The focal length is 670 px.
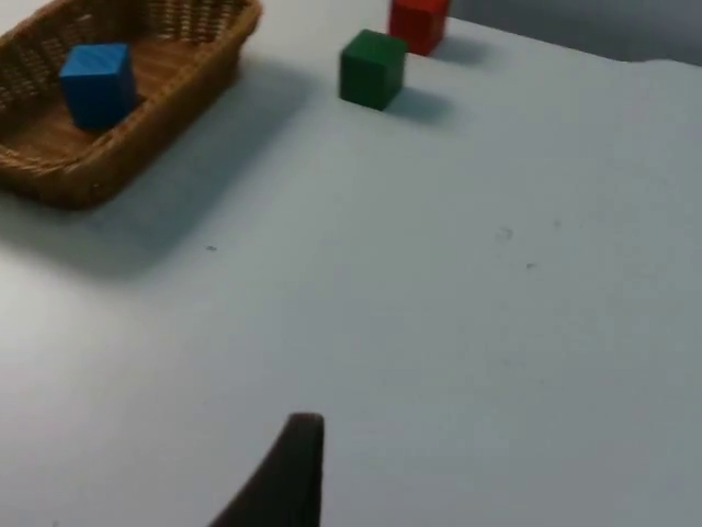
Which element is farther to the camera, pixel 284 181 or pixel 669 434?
pixel 284 181

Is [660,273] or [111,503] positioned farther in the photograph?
[660,273]

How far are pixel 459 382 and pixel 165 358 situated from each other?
202 millimetres

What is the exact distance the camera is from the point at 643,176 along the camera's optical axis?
1.938 feet

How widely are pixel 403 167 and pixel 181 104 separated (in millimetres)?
203

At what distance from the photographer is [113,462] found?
41.3 cm

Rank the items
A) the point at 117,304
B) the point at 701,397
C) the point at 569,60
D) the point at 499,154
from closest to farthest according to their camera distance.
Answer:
the point at 701,397 → the point at 117,304 → the point at 499,154 → the point at 569,60

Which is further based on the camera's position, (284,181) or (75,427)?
(284,181)

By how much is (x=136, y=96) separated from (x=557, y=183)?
0.392 m

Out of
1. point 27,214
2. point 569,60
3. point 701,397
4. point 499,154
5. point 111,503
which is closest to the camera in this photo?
point 111,503

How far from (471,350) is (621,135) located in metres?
0.297

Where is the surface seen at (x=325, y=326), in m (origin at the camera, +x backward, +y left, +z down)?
(-0.481, 0.018, 0.032)

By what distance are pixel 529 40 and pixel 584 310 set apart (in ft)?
1.246

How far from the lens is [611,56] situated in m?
0.779

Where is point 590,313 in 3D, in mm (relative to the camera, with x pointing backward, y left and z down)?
(-490, -175, 22)

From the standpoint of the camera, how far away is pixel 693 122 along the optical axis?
0.641 meters

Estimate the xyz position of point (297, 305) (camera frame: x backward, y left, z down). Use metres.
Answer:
(-0.494, 0.039, 0.017)

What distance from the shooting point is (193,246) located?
0.534m

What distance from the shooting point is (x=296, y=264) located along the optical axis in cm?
52.2

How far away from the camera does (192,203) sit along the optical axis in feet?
1.860

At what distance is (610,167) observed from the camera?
0.598 m

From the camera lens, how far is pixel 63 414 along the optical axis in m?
0.436

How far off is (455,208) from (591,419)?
8.29 inches
